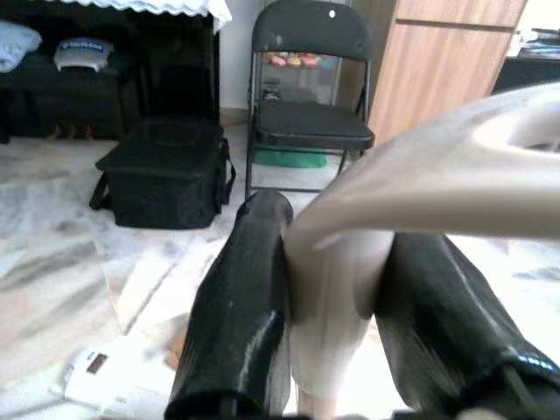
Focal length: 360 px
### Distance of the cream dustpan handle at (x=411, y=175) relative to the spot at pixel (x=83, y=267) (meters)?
approx. 1.15 meters

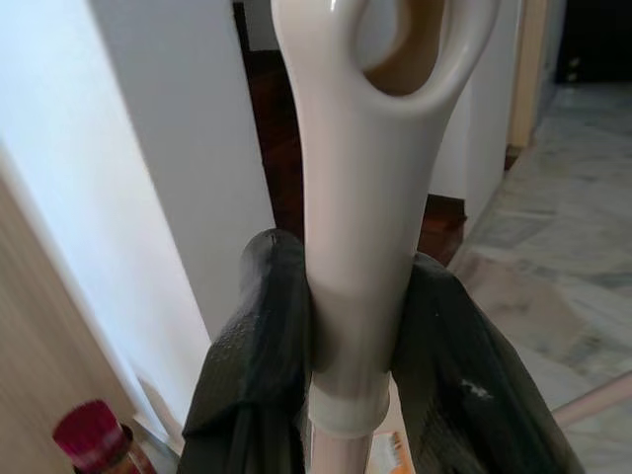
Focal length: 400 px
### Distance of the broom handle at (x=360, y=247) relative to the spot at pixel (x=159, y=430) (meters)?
approx. 1.02 meters

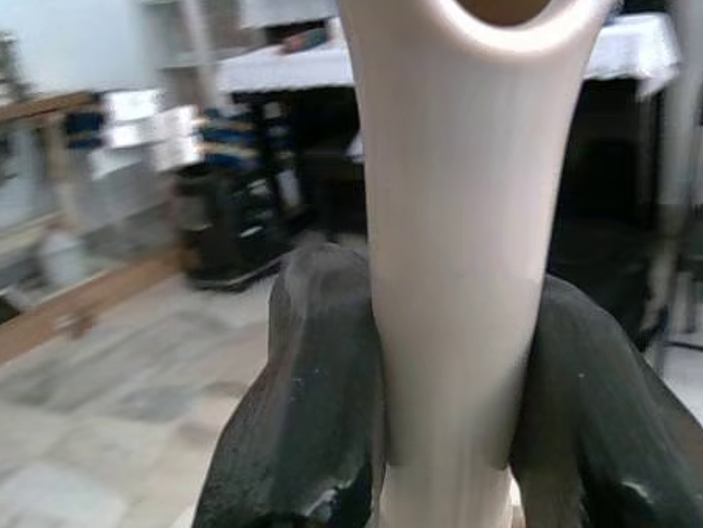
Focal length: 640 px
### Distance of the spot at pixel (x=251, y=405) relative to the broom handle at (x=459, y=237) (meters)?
approx. 0.03 meters

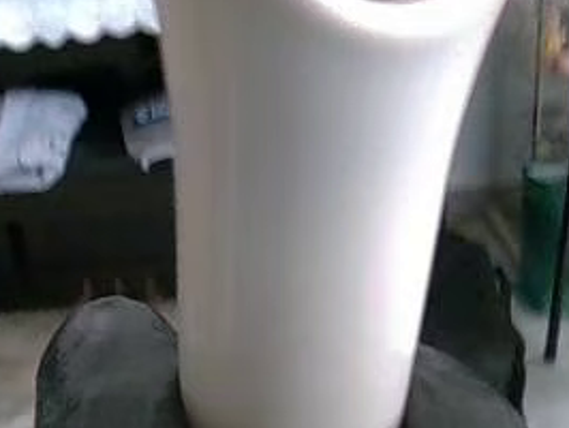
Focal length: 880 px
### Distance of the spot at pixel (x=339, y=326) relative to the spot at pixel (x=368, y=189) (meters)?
approx. 0.01 meters

